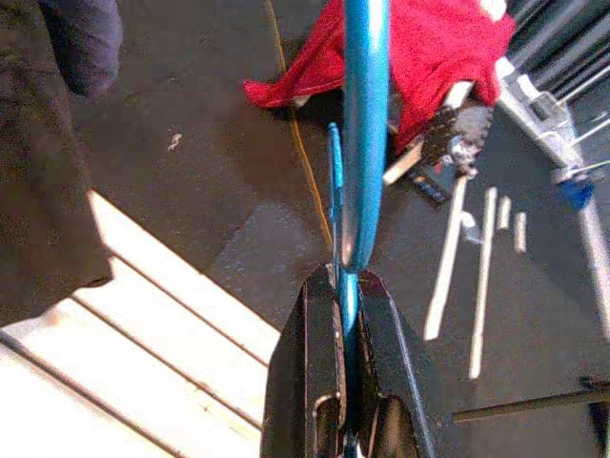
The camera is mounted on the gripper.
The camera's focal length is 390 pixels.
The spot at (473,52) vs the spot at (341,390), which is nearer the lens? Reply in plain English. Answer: I'd say the spot at (341,390).
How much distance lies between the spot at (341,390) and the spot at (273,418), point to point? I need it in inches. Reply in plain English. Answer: Close to 0.5 in.
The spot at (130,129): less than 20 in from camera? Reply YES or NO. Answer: NO
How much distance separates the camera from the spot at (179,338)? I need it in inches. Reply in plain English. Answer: Its depth is about 31.1 in.
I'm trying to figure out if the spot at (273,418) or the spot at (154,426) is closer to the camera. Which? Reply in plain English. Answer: The nearer one is the spot at (273,418).
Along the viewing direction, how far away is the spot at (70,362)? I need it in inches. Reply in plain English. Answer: Looks like 26.7 in.
